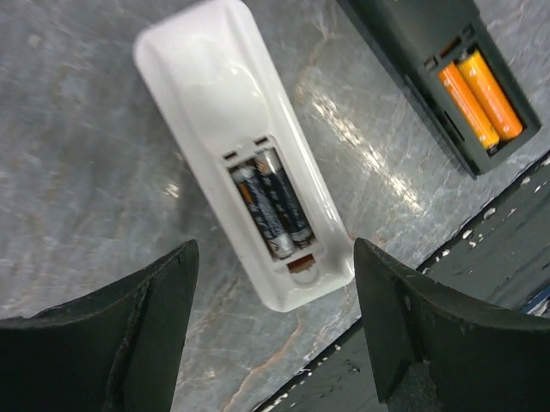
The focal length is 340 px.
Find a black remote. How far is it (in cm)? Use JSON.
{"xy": [404, 34], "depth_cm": 13.6}
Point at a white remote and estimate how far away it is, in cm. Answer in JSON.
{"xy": [215, 77], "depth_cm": 12.7}
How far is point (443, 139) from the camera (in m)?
0.16
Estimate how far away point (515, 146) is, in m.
0.15
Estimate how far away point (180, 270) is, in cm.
12.2
